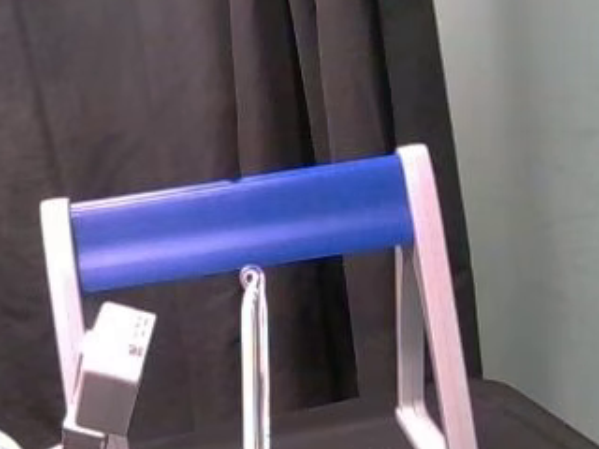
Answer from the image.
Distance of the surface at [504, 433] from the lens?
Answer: 69.3 cm.
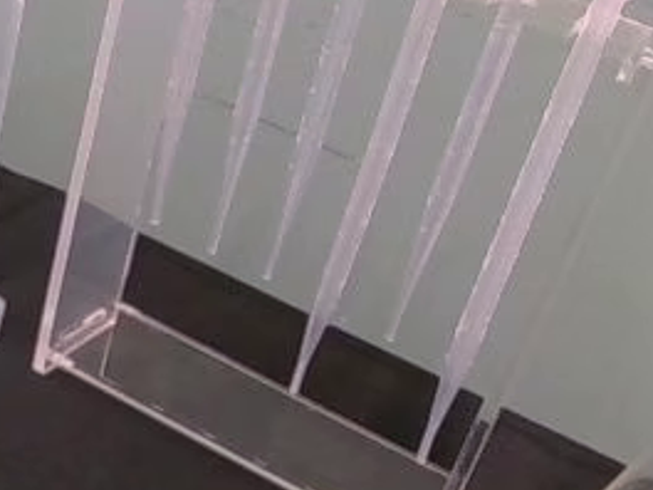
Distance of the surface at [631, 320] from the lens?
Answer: 65.5 cm.
